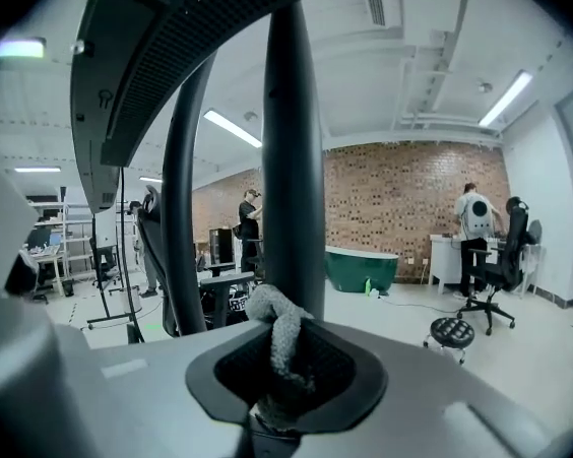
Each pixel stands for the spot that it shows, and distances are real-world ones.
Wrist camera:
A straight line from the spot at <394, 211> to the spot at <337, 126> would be 177 centimeters long.
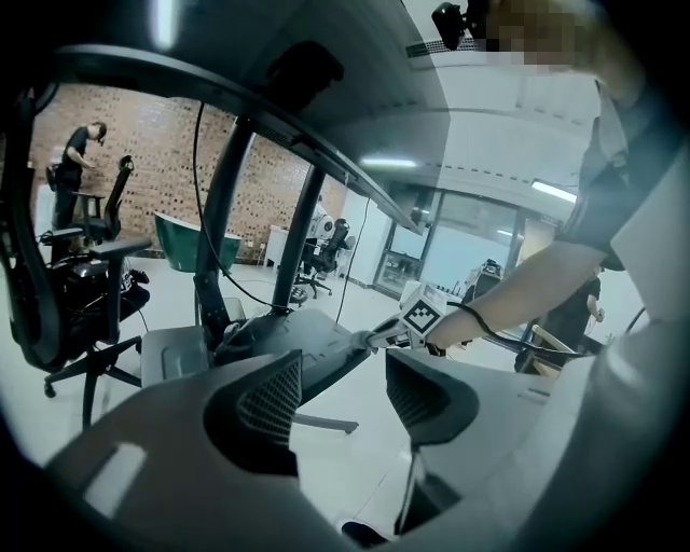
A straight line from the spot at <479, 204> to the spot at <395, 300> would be 274 centimeters long.
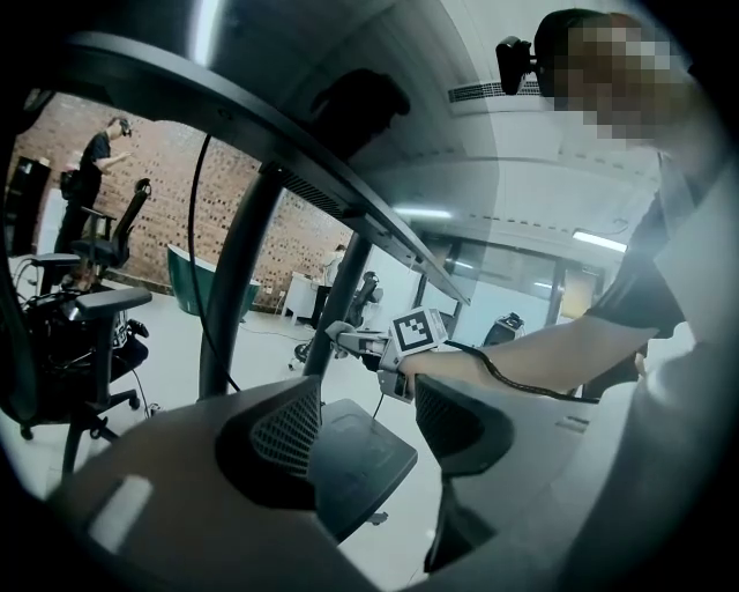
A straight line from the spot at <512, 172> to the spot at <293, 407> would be 291 centimeters long.
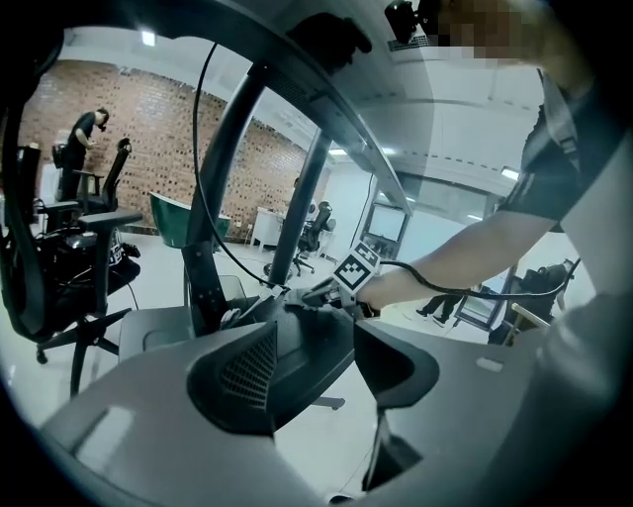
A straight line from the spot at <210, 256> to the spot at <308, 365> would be 22 centimeters long.
